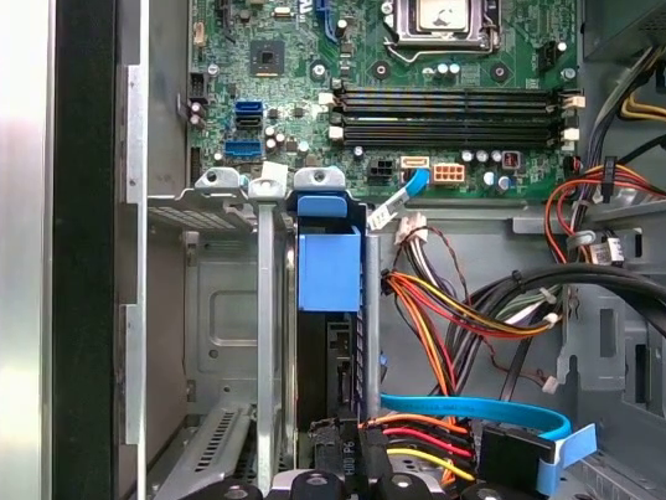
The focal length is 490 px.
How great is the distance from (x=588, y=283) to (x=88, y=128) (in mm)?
233

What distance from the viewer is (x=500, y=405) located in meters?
0.19

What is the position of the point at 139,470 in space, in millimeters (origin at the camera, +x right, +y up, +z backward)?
(-61, -70, -149)

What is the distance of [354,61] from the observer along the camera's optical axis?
309mm

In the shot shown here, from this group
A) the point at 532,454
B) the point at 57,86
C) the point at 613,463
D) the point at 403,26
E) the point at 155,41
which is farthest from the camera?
the point at 403,26

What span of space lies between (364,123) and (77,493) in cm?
24.0

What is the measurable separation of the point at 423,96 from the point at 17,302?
0.29 metres

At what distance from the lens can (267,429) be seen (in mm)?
165

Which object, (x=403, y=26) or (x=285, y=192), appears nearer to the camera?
(x=285, y=192)

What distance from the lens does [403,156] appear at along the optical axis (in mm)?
307

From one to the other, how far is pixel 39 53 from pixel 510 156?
1.020 feet

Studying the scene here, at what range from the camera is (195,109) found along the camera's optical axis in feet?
0.96

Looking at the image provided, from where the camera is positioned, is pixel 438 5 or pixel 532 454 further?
pixel 438 5

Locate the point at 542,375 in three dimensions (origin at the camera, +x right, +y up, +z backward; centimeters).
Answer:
(13.5, -8.1, -31.9)

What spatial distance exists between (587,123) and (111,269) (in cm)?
30.5

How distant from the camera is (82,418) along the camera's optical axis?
14.2 cm

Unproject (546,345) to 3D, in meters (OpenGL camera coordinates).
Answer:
(0.136, -0.061, -0.318)

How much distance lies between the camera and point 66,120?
14.5cm

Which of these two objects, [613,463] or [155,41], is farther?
[613,463]

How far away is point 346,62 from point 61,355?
24.1cm

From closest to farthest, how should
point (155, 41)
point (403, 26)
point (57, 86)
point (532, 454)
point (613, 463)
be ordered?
point (532, 454) → point (57, 86) → point (155, 41) → point (613, 463) → point (403, 26)

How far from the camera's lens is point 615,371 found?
269 mm

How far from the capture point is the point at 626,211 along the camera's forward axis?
262 mm
